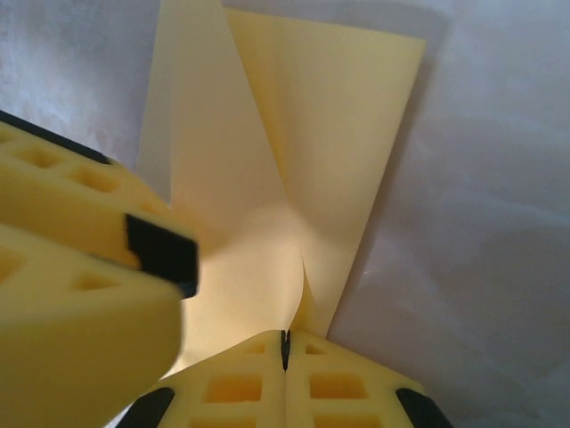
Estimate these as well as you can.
Own-frame vertical gripper shift toward the creased yellow paper sheet @ (331, 85):
up
left or right from the gripper to the creased yellow paper sheet @ (331, 85):
right
end effector to the creased yellow paper sheet @ (331, 85) axial:
16 mm
